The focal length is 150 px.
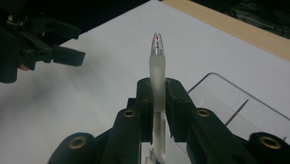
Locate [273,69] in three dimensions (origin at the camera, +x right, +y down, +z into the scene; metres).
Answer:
(0.236, -0.022, 0.271)

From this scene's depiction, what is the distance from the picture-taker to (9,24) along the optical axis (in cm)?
19.2

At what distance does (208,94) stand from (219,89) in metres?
0.022

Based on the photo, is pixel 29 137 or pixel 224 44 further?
pixel 224 44

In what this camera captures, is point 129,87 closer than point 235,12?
Yes

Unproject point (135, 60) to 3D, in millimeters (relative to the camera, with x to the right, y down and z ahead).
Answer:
(-21, -45, 324)

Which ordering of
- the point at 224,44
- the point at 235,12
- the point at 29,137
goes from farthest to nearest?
the point at 235,12, the point at 224,44, the point at 29,137

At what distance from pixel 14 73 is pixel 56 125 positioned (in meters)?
0.103

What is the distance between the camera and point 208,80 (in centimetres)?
27.3

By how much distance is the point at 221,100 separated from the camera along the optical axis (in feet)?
0.811

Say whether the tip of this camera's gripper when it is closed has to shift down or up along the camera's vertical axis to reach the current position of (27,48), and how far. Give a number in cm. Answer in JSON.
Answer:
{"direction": "up", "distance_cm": 4.9}

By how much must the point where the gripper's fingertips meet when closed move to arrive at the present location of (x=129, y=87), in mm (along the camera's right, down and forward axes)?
(-38, 4, 172)

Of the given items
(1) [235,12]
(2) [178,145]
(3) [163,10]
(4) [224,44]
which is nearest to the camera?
(2) [178,145]

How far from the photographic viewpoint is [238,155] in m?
0.048

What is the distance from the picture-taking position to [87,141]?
0.057m

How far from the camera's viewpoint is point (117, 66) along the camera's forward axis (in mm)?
319

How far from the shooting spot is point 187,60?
0.307m

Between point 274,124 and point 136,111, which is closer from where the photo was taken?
point 136,111

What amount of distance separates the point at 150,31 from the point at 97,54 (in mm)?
145

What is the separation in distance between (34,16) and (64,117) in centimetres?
17.1

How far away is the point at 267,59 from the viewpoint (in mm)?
287

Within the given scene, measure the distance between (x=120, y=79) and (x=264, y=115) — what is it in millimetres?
248

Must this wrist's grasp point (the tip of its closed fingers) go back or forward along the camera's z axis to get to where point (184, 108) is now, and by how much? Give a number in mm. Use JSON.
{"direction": "back", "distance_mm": 37}

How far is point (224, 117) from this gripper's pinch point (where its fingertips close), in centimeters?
17.2

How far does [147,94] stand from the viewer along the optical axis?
0.082 meters

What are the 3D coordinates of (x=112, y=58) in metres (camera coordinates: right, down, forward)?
(-0.073, -0.053, 0.336)

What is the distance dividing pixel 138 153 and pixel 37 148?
0.261 m
